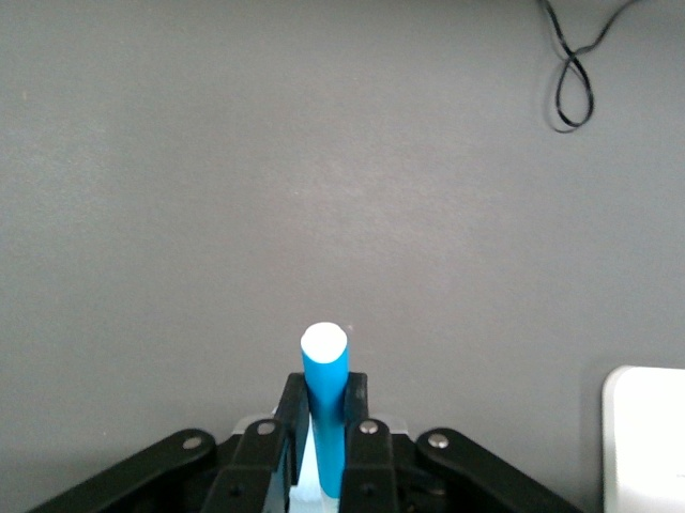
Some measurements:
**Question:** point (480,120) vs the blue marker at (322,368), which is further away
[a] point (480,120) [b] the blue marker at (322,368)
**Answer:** [a]

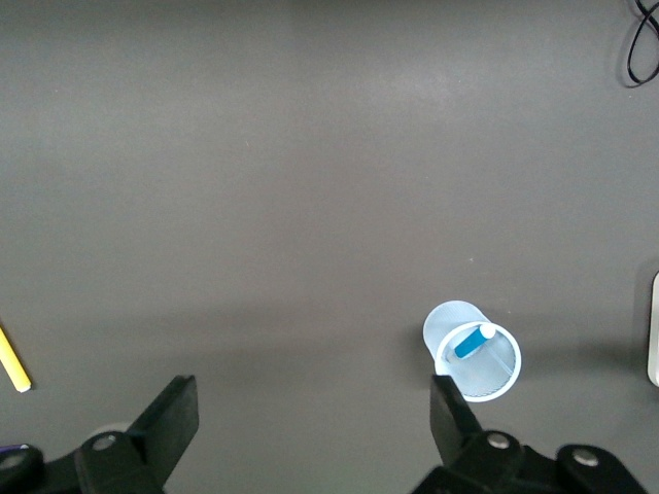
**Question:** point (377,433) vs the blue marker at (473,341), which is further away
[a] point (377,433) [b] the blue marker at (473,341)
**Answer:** [a]

